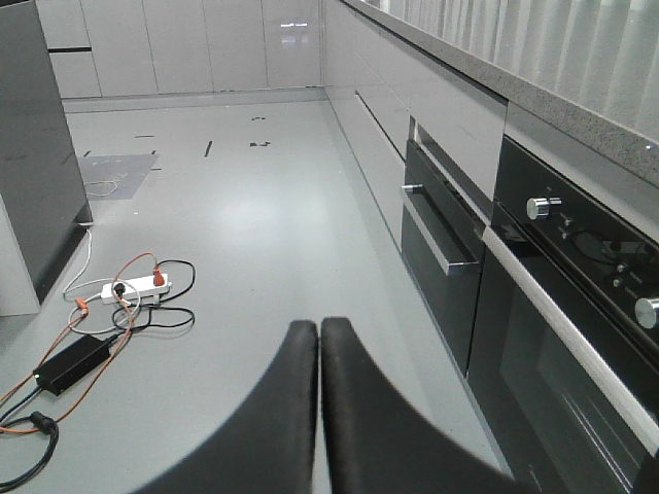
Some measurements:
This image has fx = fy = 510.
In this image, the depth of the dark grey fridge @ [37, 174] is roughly 1.7 m.
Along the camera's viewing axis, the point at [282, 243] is 2.0 m out.
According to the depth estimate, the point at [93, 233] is 2.1 m from the camera.
